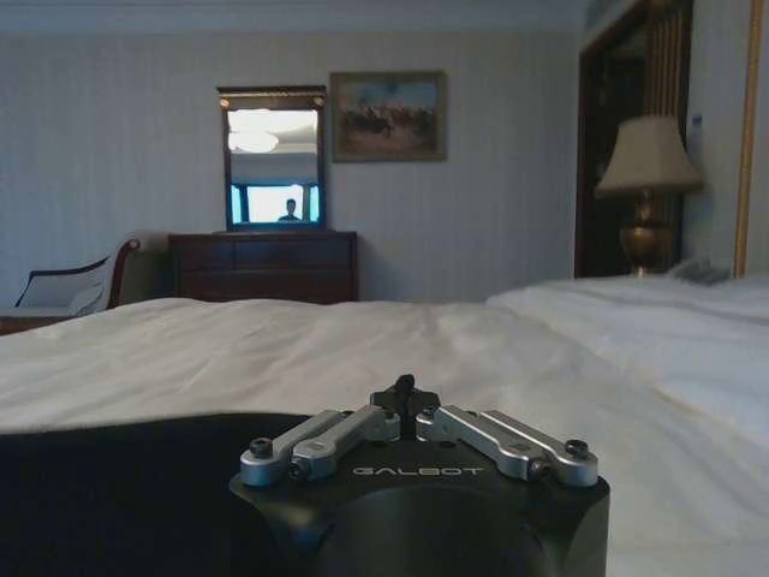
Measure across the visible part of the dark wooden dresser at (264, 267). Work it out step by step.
Real size ≈ 111.0 cm
Edge pixels: (174, 267), (356, 267)
Apparent size = 356 - 174 = 182 px
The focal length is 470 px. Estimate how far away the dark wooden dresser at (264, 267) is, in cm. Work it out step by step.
Distance = focal length * real size / apparent size = 470 * 111.0 / 182 = 286.6 cm
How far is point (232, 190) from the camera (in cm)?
329.7
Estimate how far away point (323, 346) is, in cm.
79.7
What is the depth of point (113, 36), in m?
3.199
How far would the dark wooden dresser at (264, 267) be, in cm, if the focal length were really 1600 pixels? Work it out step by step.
Distance = focal length * real size / apparent size = 1600 * 111.0 / 182 = 975.8 cm
